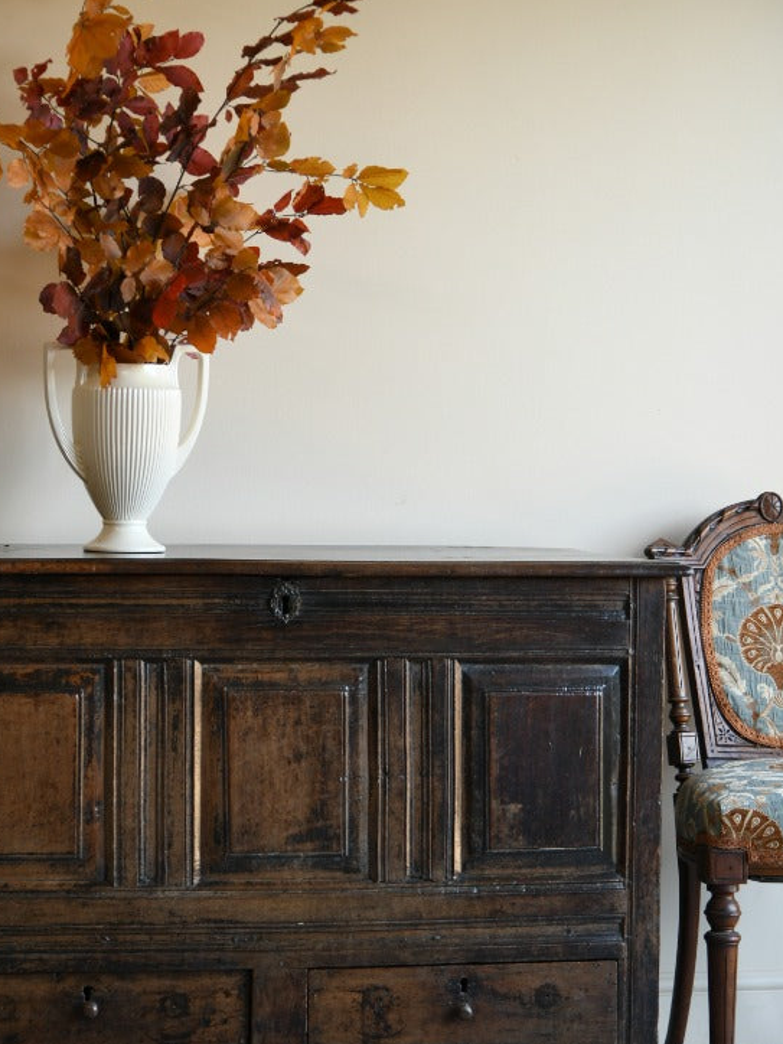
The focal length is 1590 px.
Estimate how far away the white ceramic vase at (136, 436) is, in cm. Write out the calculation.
Endpoints: (126, 365), (126, 555)
Actual span: about 31.3 cm
Span in the image = 555 - 365 = 190 px
Depth = focal length * actual span / span in the image = 1590 * 31.3 / 190 = 261.9 cm
